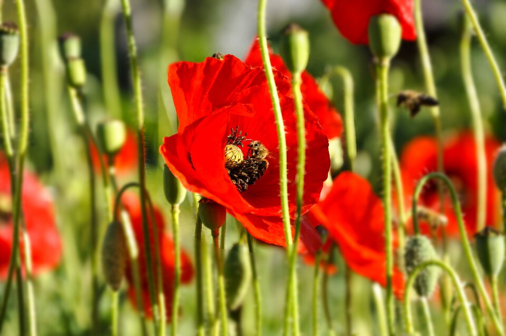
**Question:** Quick one: depth of the green seed pod located at (x=237, y=276)? (in cm)
**Answer:** 31.7 cm.

**Question:** Quick one: depth of the flower center located at (x=242, y=164)? (in cm)
**Answer:** 29.1 cm.

**Question:** Quick one: depth of the bee located at (x=415, y=101)? (in cm)
**Answer:** 31.6 cm.

